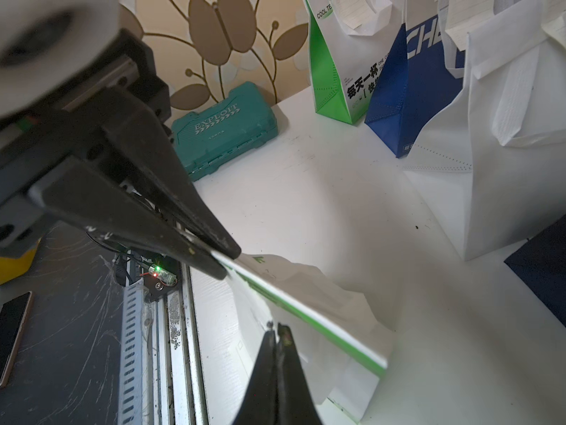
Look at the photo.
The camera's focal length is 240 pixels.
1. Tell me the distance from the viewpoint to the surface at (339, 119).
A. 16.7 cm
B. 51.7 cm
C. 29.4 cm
B.
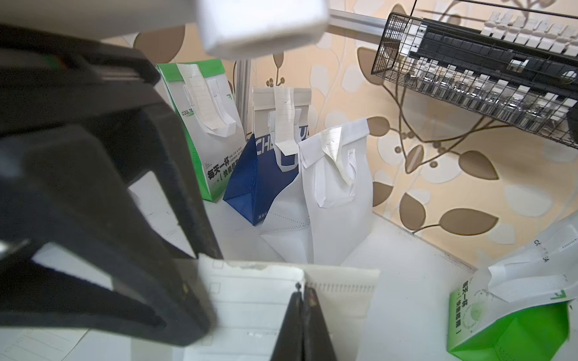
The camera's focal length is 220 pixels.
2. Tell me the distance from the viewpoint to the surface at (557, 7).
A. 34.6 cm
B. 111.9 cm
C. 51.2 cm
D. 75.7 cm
A.
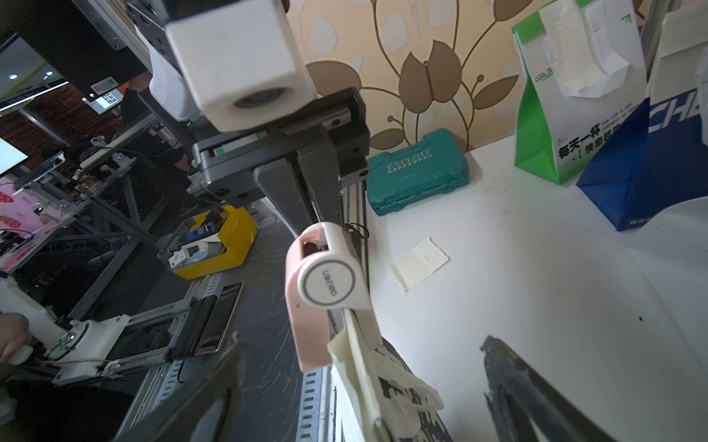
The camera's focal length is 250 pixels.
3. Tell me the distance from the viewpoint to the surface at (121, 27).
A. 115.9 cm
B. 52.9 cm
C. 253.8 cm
B.
